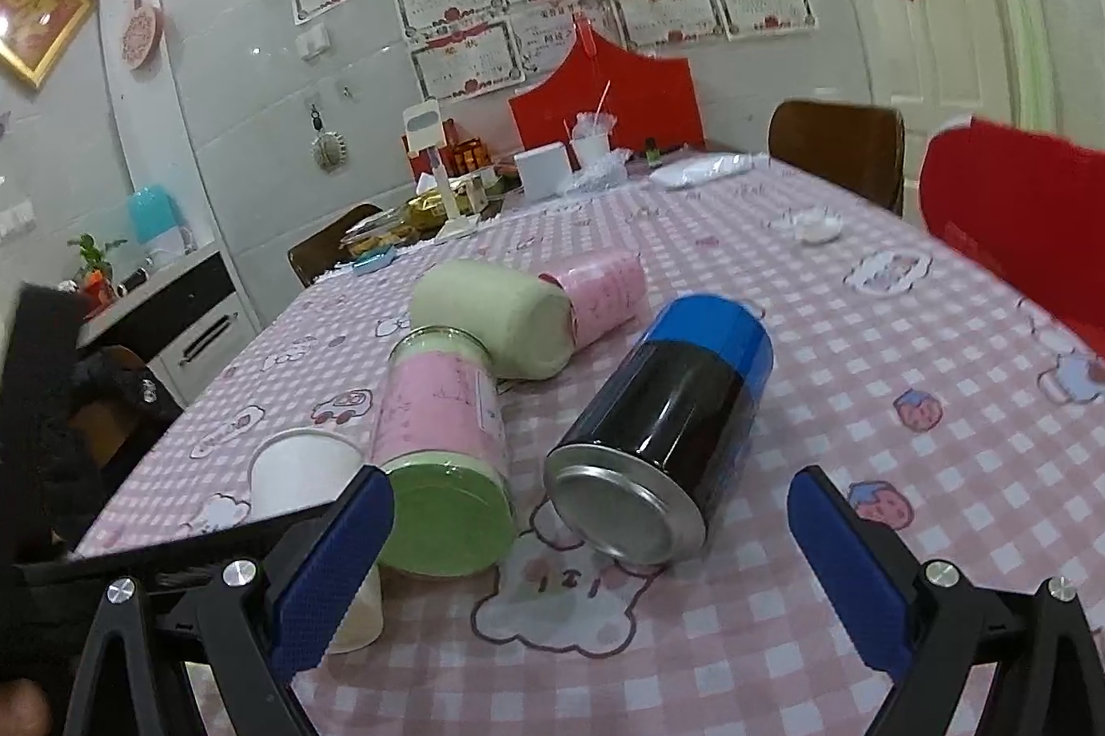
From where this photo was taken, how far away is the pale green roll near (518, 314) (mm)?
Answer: 285 millimetres from the camera.
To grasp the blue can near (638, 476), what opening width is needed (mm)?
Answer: My estimate is 58 millimetres.
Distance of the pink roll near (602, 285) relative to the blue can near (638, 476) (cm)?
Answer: 19.2 centimetres
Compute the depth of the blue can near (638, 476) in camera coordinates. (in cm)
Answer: Roughly 14.8 centimetres from the viewpoint.
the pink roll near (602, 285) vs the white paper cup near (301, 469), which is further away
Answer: The pink roll is farther.
